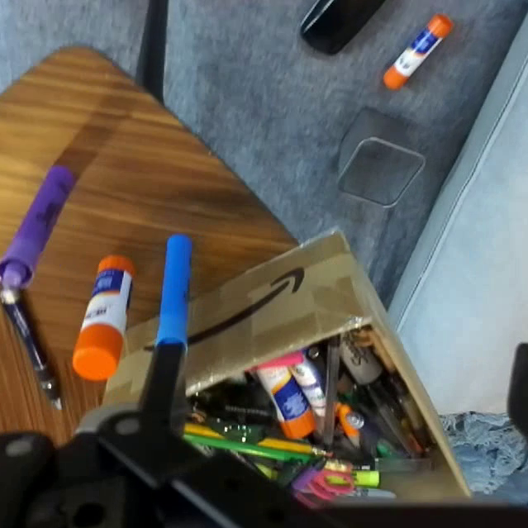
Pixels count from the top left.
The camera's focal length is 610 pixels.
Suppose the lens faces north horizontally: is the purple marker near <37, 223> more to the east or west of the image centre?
West

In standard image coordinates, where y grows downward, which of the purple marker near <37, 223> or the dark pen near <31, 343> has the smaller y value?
The purple marker

